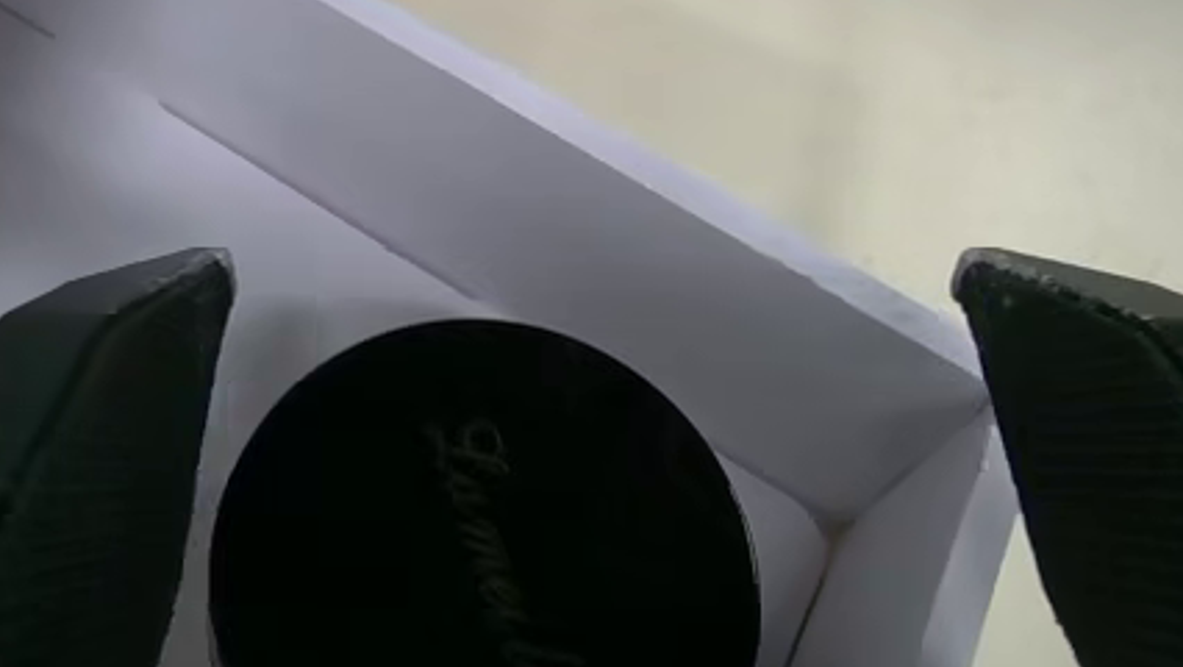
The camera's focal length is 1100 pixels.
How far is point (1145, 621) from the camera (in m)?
0.07
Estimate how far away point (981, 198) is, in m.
0.20
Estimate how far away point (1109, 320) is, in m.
0.07
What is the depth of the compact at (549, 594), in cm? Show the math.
Actual size ≈ 4.3 cm
Edge pixels: (215, 594), (759, 594)
Apparent size = 759 - 215 = 544 px
Depth = focal length * actual size / apparent size = 1100 * 4.3 / 544 = 8.7 cm
